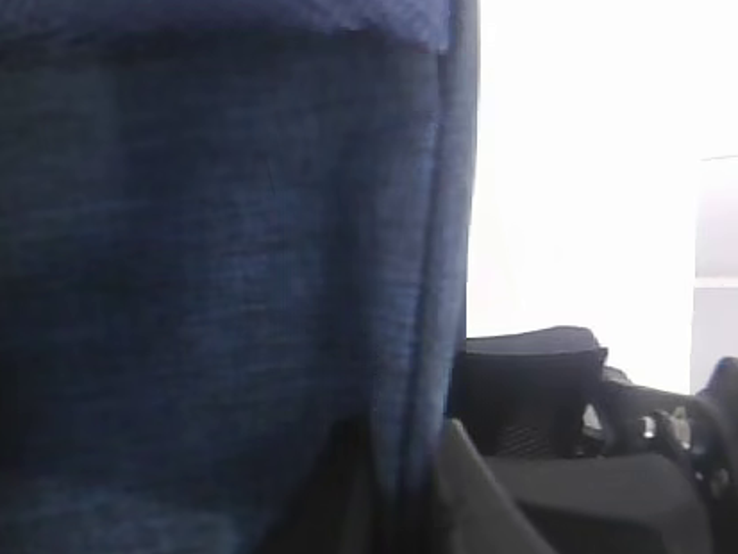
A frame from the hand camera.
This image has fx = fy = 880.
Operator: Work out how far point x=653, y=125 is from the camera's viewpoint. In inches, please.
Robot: 26.9 inches
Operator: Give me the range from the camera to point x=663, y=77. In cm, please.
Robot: 67.4 centimeters
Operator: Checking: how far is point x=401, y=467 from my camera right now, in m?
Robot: 0.104 meters
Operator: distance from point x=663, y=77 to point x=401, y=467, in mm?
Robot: 638 millimeters
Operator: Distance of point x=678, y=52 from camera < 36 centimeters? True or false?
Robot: false
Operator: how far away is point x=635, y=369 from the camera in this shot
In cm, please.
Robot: 65.3 centimeters
